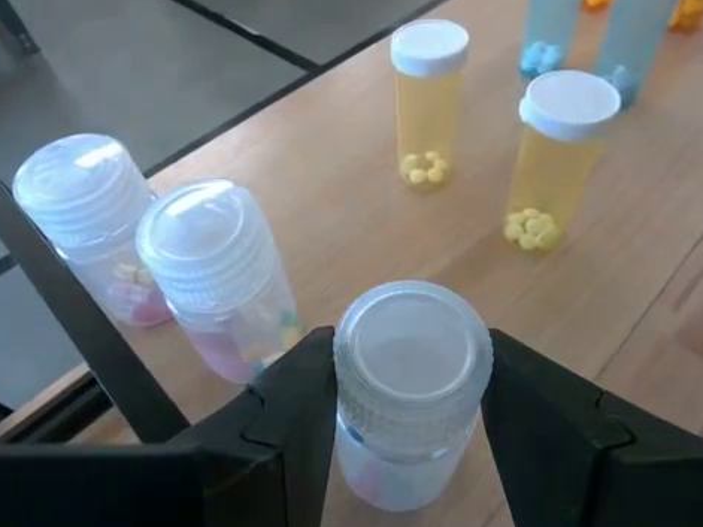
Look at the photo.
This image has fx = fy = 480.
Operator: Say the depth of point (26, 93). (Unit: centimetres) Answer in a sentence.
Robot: The distance between the lens and point (26, 93) is 220.5 centimetres.
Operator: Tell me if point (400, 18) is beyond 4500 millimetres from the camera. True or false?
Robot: False.
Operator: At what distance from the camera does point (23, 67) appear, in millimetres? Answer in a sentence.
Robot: Point (23, 67) sits 2343 millimetres from the camera.
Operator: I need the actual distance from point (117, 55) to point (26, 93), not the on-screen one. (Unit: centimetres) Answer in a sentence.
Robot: The real-world distance between point (117, 55) and point (26, 93) is approximately 42.7 centimetres.
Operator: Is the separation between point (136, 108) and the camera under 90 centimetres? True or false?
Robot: False.
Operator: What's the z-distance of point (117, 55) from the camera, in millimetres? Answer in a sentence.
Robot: The estimated depth of point (117, 55) from the camera is 2333 millimetres.
